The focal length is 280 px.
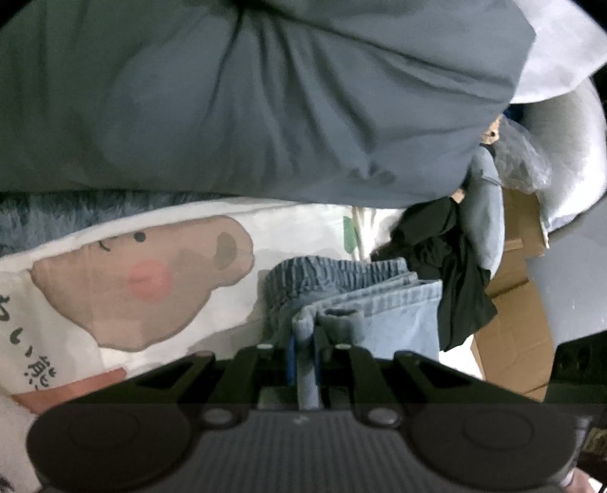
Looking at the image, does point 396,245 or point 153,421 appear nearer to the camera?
point 153,421

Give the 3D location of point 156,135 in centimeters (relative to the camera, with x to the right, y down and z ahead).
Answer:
(-10.3, -8.9, 16.3)

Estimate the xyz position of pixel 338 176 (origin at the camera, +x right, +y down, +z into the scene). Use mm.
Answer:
(41, -101, 317)

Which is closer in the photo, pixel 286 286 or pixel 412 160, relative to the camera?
pixel 286 286

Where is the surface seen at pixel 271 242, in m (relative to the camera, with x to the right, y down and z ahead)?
(-0.034, -0.022, 0.299)

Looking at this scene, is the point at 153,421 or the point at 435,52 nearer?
the point at 153,421

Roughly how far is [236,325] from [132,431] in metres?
0.190

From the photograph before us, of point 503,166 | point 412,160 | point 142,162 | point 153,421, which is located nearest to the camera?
point 153,421

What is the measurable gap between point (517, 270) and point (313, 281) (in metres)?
0.629

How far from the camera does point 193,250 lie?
23.6 centimetres

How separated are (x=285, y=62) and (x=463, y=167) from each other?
35.6 cm

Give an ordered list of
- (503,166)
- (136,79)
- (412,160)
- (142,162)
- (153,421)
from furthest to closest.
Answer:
(503,166) > (412,160) > (142,162) > (136,79) > (153,421)

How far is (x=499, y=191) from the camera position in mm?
396

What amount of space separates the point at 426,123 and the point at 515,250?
47.5 cm

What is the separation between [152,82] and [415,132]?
0.289 meters

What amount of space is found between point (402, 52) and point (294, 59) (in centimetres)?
10.8

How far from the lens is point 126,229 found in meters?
0.206

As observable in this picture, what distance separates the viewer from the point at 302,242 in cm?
33.0

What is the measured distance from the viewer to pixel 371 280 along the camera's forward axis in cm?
27.8

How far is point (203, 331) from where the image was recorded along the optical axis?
21.3 centimetres

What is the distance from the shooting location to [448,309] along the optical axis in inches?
15.61

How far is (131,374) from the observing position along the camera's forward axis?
16.0 centimetres

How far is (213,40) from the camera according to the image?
0.452 ft
